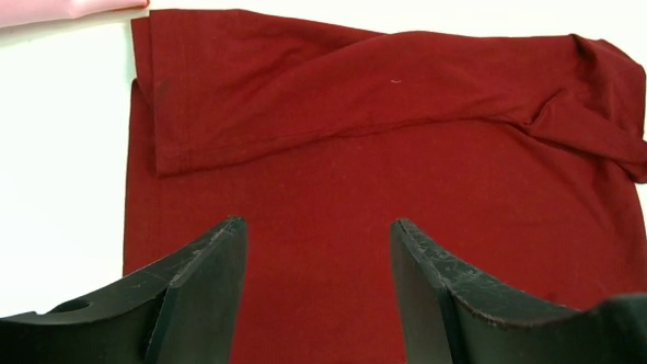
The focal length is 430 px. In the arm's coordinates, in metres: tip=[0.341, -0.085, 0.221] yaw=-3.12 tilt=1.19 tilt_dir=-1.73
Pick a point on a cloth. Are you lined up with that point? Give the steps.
Cloth: at (316, 131)
Where the gripper would land if lowered straight down: (222, 260)
Offset right in the picture ≈ 0.072 m
Offset up in the picture ≈ 0.112 m
Picture right, in the arm's axes = (cos(yaw), sin(yaw)) = (cos(-3.12), sin(-3.12)) = (-1.000, -0.022)
Picture up, in the arm's axes = (-sin(yaw), cos(yaw)) = (0.022, -1.000)
Move = offset right * picture right + offset up * picture up = 0.072 * (-1.000, -0.022) + 0.112 * (0.022, -1.000) = (-0.070, -0.114) m
New position = tip + move = (0.341, -0.085) + (-0.070, -0.114) = (0.271, -0.199) m
Distance to move = sqrt((-0.070)^2 + (-0.114)^2) = 0.134 m
Lined up (within 0.02 m)? 0.134 >= 0.02, so no
